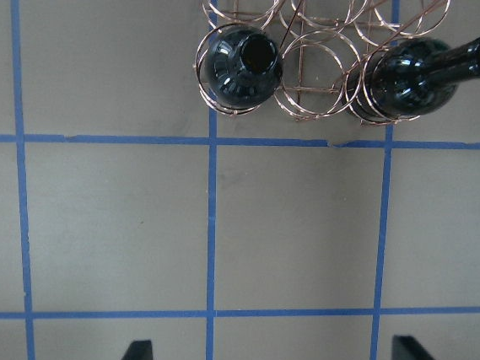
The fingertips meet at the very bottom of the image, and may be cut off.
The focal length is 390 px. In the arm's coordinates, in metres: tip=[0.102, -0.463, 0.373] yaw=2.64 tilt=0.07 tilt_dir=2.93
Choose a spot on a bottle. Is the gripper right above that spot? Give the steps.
Bottle: at (243, 61)
Spot straight below the gripper: (233, 225)
Offset right in the image ≈ -0.002 m
Offset up in the image ≈ 0.145 m
Image right, in the arm's axes = (cos(yaw), sin(yaw)) = (cos(2.64), sin(2.64)) = (-0.877, 0.481)
Image up, in the arm's axes = (-sin(yaw), cos(yaw)) = (-0.481, -0.877)
Move = offset right × image right + offset up × image up = -0.002 × (-0.877, 0.481) + 0.145 × (-0.481, -0.877) = (-0.068, -0.128) m
New position = tip + move = (0.102, -0.463) + (-0.068, -0.128) = (0.034, -0.591) m
Distance to move = √((-0.068)² + (-0.128)²) = 0.145 m
Lined up (within 0.02 m)? 0.145 ≥ 0.02, so no
